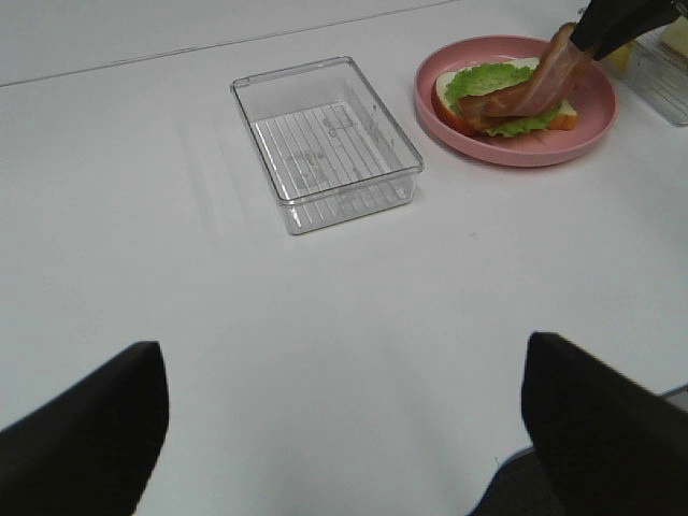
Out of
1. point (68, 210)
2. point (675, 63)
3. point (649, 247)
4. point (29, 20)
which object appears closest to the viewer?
point (649, 247)

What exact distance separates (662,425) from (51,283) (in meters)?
0.459

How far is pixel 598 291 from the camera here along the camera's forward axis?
430 mm

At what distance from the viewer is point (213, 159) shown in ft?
1.766

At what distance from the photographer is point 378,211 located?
19.27 inches

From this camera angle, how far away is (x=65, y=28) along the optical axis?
2.327 feet

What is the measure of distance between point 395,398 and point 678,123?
44.0cm

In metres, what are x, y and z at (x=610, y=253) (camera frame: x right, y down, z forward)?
(0.228, 0.016, 0.456)

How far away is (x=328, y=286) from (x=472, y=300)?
0.382ft

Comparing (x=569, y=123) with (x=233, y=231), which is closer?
(x=233, y=231)

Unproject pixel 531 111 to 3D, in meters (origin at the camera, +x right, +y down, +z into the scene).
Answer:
(0.186, -0.121, 0.523)

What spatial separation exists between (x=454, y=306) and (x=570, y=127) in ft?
0.846

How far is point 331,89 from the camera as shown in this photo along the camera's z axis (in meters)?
0.588

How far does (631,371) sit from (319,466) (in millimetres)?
232

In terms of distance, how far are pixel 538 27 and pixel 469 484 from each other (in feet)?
1.945

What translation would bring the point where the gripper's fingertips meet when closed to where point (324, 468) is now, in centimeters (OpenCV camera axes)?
(-1.1, 11.8, 22.1)

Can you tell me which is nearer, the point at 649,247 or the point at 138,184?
the point at 649,247

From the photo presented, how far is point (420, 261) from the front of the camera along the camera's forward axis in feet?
1.481

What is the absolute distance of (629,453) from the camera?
82mm

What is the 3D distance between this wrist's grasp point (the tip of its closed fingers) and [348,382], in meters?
0.270

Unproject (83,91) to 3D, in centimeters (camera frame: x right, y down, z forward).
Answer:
(-29.7, -16.4, 61.4)

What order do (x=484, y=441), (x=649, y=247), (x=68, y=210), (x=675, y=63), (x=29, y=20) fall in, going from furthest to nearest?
(x=29, y=20) → (x=675, y=63) → (x=68, y=210) → (x=649, y=247) → (x=484, y=441)

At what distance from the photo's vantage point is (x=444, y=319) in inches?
16.29

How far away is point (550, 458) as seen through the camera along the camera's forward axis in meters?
0.108

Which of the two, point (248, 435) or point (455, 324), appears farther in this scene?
point (455, 324)

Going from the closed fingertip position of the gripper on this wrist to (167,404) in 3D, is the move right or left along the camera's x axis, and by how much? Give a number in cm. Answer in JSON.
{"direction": "left", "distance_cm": 3.9}

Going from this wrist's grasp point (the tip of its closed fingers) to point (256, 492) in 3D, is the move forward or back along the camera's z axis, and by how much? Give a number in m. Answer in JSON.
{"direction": "forward", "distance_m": 0.212}
